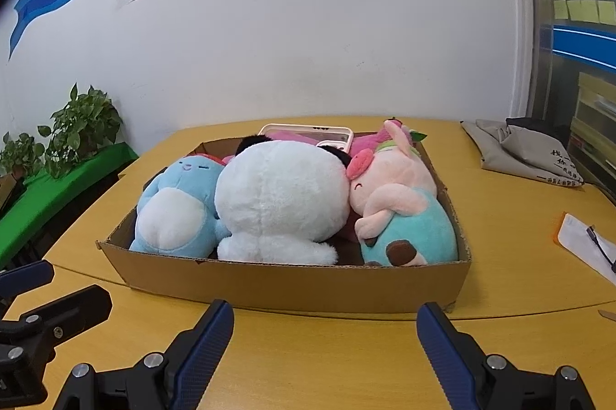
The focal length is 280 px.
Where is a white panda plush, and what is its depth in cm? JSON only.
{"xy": [280, 199], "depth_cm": 27.5}
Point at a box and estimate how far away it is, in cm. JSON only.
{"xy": [354, 288], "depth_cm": 26.9}
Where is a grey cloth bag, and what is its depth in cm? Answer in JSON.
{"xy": [523, 152], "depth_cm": 54.2}
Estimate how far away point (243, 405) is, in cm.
21.9
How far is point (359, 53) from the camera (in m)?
0.79
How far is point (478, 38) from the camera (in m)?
0.68
